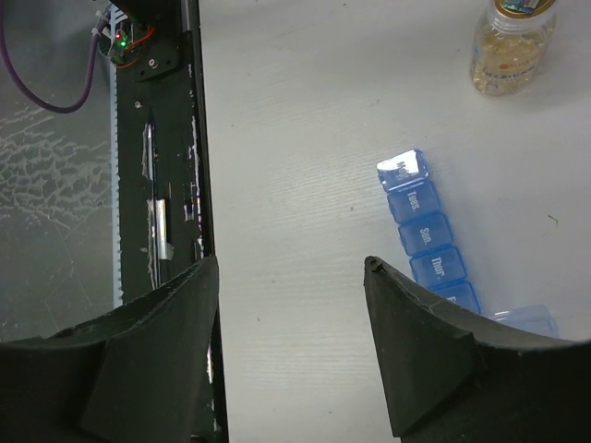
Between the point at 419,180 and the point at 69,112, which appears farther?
the point at 69,112

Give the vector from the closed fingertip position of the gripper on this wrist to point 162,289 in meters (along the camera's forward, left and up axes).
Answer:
(-0.043, 0.038, -0.003)

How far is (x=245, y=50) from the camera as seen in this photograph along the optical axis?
1.337ft

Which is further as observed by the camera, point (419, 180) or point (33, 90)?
point (33, 90)

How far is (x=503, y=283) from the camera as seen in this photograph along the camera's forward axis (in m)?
0.28

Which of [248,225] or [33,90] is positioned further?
[33,90]

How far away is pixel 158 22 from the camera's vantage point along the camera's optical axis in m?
0.45

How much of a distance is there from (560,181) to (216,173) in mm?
317

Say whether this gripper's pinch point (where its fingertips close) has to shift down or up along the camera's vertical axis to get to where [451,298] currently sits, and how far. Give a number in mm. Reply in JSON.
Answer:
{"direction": "down", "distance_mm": 41}

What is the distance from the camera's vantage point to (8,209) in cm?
51.1

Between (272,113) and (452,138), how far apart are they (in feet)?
0.59

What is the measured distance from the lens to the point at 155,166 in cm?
42.5

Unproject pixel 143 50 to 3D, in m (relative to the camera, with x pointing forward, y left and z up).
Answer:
(0.451, 0.192, 0.218)

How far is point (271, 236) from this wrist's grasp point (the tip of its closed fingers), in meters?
0.21

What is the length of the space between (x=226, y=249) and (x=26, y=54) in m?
0.48

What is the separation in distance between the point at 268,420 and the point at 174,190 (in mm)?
261

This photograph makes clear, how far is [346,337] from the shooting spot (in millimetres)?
321

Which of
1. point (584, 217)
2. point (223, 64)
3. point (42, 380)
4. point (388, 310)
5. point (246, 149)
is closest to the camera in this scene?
point (42, 380)

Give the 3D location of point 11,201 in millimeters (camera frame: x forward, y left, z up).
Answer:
(511, 407, 30)

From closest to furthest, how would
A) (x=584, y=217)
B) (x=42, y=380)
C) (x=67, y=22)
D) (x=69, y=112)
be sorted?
1. (x=42, y=380)
2. (x=584, y=217)
3. (x=69, y=112)
4. (x=67, y=22)

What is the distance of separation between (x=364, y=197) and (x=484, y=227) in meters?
0.10

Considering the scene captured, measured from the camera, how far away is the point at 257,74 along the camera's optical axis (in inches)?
15.63

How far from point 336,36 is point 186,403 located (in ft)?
1.20

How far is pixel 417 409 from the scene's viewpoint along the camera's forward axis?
0.282 ft

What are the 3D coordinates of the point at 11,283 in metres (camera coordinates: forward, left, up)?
(0.485, 0.386, -0.083)

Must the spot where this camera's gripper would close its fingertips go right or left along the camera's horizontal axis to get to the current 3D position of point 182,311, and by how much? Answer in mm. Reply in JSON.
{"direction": "left", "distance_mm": 30}

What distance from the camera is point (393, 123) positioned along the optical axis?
0.33 m
